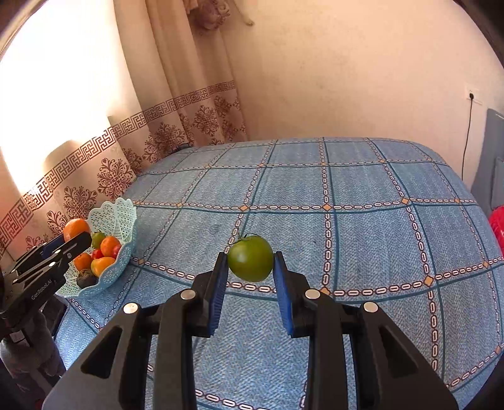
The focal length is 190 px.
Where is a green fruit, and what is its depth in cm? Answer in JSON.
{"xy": [251, 256], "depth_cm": 11.1}
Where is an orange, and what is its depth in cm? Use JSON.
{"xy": [107, 245], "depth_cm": 25.0}
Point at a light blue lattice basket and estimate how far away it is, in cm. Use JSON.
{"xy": [116, 219], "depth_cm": 31.6}
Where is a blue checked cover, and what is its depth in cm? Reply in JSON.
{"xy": [375, 219], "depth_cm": 22.3}
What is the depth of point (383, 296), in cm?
14.8
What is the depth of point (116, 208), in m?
0.32
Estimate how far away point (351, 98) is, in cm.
80.8
